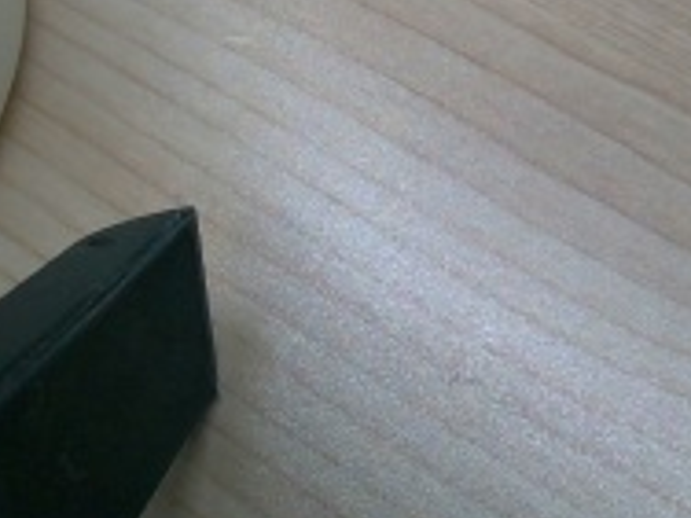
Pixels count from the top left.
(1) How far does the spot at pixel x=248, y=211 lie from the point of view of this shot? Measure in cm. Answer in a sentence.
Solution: In this image, the depth of the spot at pixel x=248, y=211 is roughly 11.5cm.
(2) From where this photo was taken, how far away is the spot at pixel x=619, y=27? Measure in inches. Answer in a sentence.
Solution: The range from the camera to the spot at pixel x=619, y=27 is 4.4in.
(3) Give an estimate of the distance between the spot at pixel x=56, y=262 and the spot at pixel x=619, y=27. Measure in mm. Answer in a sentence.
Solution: The direct distance between the spot at pixel x=56, y=262 and the spot at pixel x=619, y=27 works out to 82mm.
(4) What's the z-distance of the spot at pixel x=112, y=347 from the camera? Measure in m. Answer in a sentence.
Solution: The z-distance from the camera to the spot at pixel x=112, y=347 is 0.072m.
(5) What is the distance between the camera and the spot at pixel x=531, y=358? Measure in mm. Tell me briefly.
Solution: The spot at pixel x=531, y=358 sits 99mm from the camera.
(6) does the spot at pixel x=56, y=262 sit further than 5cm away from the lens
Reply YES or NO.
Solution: YES.
